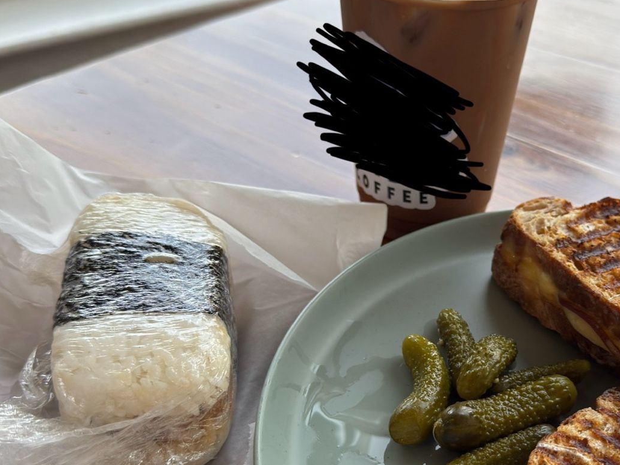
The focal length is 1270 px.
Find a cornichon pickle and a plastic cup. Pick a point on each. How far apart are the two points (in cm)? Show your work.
Cornichon pickle: pixel (502, 412), depth ≈ 41.6 cm
Plastic cup: pixel (428, 53), depth ≈ 46.9 cm
Gap across the image ≈ 13.0 cm
Depth gap = 46.9 − 41.6 = 5.3 cm
Total distance = √(gap across the image² + depth gap²) = √(13.0² + 5.3²) = 14.0 cm
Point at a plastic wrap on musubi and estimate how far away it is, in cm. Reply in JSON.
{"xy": [146, 327], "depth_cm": 40.4}
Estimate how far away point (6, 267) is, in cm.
46.4
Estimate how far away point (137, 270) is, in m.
0.428
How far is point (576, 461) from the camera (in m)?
0.394
